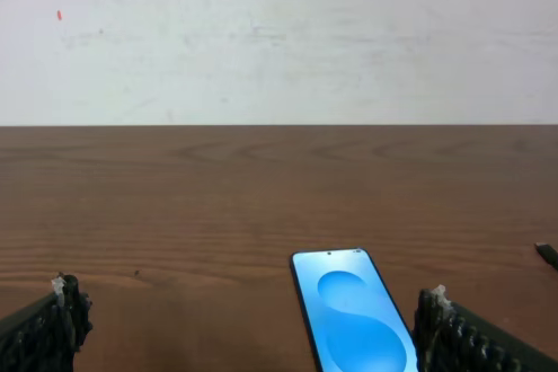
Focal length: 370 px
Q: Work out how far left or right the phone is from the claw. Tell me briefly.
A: For the phone: 7.8 cm to the right.
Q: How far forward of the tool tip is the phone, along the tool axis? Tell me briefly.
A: Around 11.6 cm forward.
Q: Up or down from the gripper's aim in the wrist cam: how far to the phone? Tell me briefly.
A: 14.6 cm down.
